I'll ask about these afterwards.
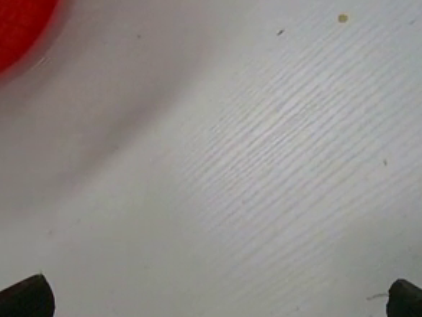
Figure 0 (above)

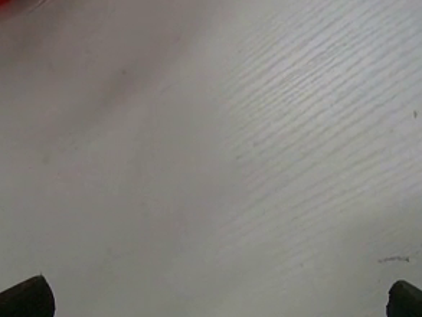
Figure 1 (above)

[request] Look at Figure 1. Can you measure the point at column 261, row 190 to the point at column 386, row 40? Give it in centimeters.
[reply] Straight line: 10.0 cm.
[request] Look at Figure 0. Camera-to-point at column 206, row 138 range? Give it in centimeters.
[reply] It's 34.8 cm away.
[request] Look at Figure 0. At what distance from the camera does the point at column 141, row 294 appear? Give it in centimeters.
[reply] I'd estimate 35.7 cm.
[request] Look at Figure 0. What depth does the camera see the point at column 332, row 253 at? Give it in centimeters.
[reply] 31.2 cm, roughly.
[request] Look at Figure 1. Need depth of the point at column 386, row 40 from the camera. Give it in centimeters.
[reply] Somewhere near 28.6 cm.
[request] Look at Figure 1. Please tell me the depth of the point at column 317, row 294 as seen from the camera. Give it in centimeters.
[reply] The camera is 29.3 cm from the point at column 317, row 294.
